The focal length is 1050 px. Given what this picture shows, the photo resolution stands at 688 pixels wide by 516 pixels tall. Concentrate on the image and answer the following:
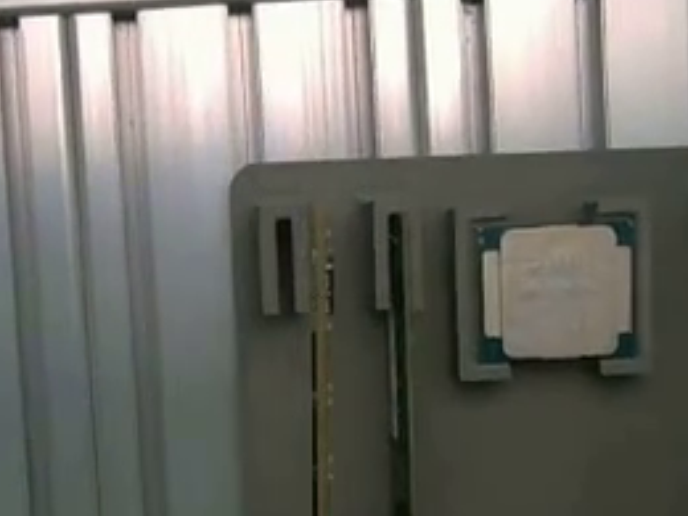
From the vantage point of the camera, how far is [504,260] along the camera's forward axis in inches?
13.73

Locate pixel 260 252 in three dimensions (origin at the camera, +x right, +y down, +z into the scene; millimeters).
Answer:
(-28, -2, 344)

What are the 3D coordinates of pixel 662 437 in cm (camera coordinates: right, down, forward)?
(10.9, 6.2, 36.8)

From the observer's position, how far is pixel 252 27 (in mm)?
361

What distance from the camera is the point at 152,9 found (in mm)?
357

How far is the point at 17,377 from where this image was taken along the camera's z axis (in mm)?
350

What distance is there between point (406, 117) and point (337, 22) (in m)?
0.04

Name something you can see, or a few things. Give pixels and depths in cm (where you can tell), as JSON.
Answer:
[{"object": "grey plastic parts holder", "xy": [541, 504], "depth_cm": 36.4}, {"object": "square silver processor chip", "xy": [559, 292], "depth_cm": 35.1}, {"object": "ram", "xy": [321, 398]}, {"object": "ribbed aluminium table", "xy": [35, 451], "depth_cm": 35.2}]

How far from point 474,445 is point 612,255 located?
79mm

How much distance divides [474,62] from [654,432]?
0.467ft

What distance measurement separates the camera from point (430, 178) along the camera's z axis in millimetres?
360

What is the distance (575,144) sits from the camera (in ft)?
1.21

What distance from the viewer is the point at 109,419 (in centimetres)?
35.3

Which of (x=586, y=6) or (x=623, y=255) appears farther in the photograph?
(x=586, y=6)

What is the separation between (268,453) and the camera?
35.6 centimetres

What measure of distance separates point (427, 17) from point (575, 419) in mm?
147
